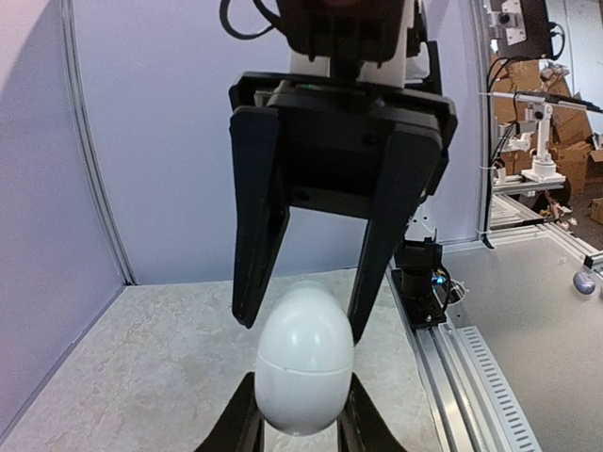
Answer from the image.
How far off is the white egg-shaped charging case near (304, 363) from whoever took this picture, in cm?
~6.9cm
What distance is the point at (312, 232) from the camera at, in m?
~0.795m
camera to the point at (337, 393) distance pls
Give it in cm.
~6.9cm
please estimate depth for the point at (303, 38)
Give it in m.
~0.091m
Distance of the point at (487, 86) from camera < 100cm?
Yes
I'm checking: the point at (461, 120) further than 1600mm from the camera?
No
